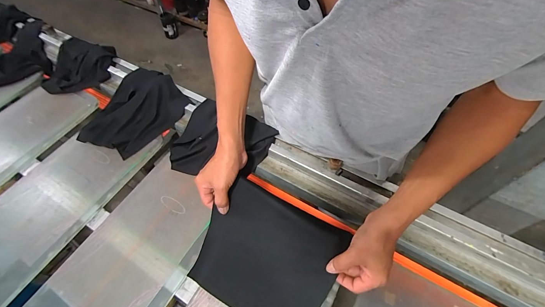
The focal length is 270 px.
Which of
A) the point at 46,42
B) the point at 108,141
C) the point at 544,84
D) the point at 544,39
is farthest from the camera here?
the point at 46,42

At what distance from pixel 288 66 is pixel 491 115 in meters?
0.269

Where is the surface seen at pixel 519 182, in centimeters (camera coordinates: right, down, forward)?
(41.6, 4.8, 45.5)

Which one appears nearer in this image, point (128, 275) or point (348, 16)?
point (348, 16)

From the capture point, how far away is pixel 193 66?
1842 mm

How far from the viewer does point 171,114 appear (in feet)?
2.036

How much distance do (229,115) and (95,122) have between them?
0.366m

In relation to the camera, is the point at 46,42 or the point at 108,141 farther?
the point at 46,42

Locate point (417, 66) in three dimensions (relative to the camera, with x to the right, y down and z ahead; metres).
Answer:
(0.125, -0.075, 0.229)

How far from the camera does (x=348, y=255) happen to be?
403 mm

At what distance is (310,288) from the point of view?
424 mm

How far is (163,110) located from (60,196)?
0.262 metres

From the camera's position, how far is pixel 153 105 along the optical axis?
0.613 metres

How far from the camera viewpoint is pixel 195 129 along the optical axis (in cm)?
59.4

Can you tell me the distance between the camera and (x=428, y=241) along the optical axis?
46.9 centimetres

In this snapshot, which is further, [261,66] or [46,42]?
[46,42]

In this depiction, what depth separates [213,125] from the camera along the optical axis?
0.582 meters

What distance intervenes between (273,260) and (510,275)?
1.245 feet

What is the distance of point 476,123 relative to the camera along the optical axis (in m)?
0.352

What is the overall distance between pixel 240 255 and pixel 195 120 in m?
0.307

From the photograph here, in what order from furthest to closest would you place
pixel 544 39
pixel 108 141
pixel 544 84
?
pixel 108 141
pixel 544 84
pixel 544 39

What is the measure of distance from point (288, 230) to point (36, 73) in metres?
0.788

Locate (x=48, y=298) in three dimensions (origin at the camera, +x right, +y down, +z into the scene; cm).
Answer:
(-35.4, 22.8, 42.4)
